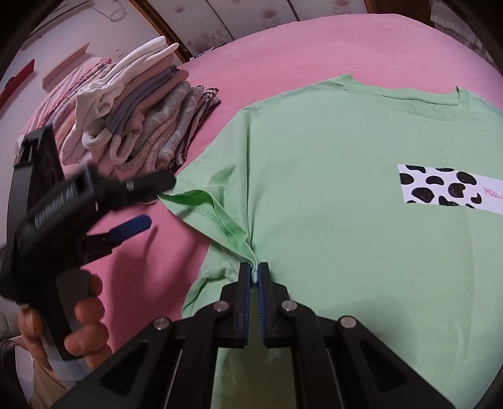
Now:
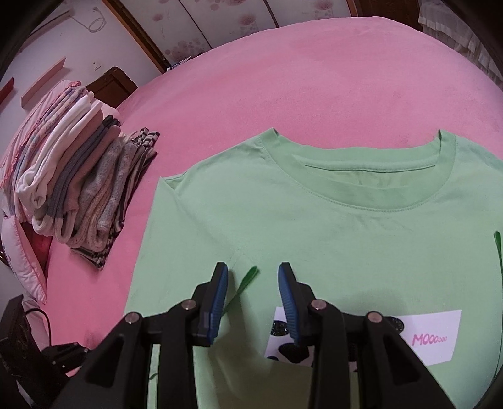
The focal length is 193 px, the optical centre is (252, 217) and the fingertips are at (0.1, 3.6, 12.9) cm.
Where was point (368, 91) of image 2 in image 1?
[403, 63]
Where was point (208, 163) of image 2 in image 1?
[296, 93]
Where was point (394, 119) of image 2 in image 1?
[426, 80]
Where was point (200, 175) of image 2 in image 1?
[289, 100]
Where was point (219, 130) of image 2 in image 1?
[292, 78]
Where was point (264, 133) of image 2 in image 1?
[342, 75]
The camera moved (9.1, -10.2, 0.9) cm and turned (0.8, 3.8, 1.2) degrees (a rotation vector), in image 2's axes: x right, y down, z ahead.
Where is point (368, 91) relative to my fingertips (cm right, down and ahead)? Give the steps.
In image 1: (403, 63)
Lens distortion: too large to triangulate
Depth by eye ≈ 17.2 cm
Right of the camera ≈ 14.6 cm
Down from the camera ≈ -16.0 cm
From the fingertips = (right, down, depth) − fingertips = (14.6, -16.0, 17.2) − (0.1, 3.6, 12.9) = (14.5, -19.6, 4.3) cm
Would the fingertips close on that exact spot? no
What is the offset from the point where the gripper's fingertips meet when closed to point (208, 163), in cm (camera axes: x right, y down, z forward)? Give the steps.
In image 1: (296, 93)
Lens distortion: too large to triangulate
Depth by eye ≈ 20.9 cm
Right of the camera ≈ -5.0 cm
Down from the camera ≈ -6.1 cm
From the fingertips = (right, down, depth) − fingertips = (-5.0, -6.1, 20.9) − (0.1, 3.6, 12.9) = (-5.1, -9.7, 8.0) cm
Would the fingertips close on that exact spot? no
